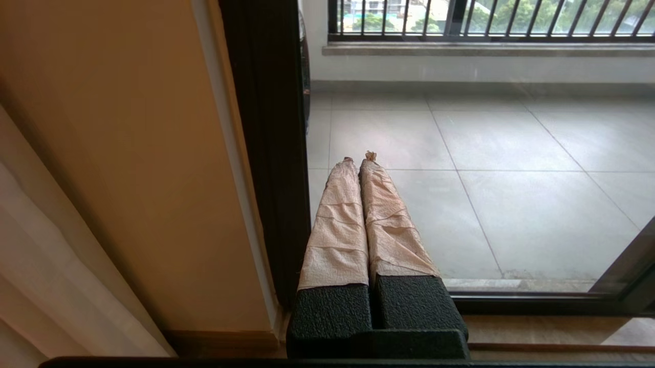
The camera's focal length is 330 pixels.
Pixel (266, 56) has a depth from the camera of 45.1 cm.
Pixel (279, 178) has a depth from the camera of 59.3 cm.
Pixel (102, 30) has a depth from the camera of 32.2 cm.
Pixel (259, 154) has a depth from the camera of 54.5 cm.
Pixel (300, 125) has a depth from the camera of 53.1 cm.
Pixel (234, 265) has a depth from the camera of 58.1 cm.
